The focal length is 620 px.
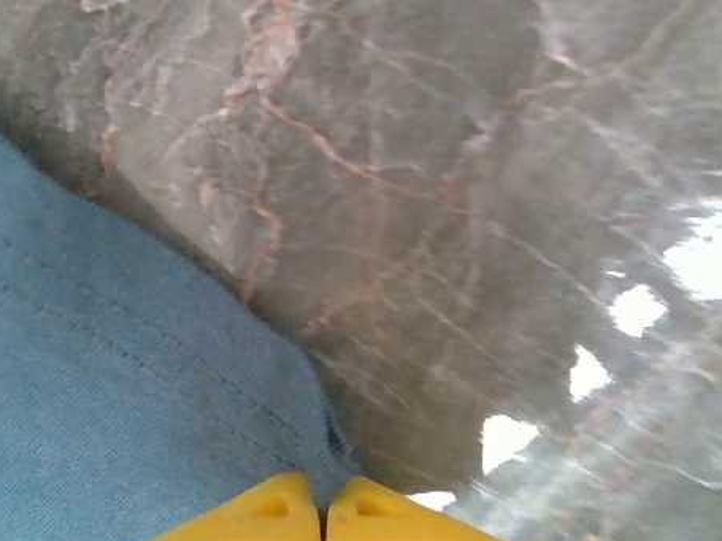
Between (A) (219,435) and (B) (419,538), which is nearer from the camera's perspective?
(B) (419,538)

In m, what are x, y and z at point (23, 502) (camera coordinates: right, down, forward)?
(-0.057, 0.039, 0.100)

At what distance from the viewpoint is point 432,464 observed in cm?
9.5

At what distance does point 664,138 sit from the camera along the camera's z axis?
0.077m

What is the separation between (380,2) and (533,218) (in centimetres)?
3.3

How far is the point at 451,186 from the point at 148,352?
49 mm

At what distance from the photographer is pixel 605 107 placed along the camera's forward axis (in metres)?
0.076

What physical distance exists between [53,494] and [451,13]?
94mm

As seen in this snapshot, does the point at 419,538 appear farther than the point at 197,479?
No

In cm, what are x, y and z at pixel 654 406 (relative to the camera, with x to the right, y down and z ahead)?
(4.1, 1.9, 8.9)

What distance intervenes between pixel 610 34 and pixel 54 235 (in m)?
0.076

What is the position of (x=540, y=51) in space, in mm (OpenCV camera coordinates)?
(21, -26, 75)

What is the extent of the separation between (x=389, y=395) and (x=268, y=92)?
46 mm

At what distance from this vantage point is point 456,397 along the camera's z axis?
0.091 metres

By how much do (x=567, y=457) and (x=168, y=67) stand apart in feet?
0.256

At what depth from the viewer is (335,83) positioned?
0.254ft

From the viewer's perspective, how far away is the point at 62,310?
88mm

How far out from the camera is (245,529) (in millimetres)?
73

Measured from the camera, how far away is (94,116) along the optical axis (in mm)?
80

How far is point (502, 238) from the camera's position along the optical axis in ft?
0.271
